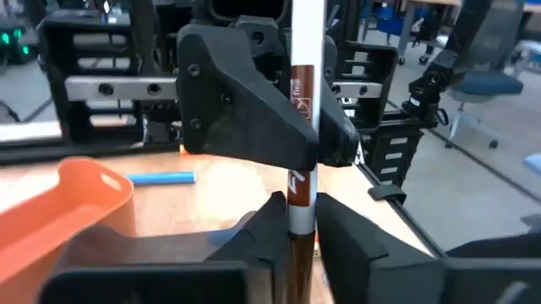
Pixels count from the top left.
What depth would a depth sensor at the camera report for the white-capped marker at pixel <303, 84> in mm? 89 millimeters
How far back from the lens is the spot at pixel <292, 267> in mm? 97 millimeters
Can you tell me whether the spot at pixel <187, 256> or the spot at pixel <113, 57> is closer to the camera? the spot at pixel <113, 57>
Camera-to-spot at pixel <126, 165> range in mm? 495 millimeters
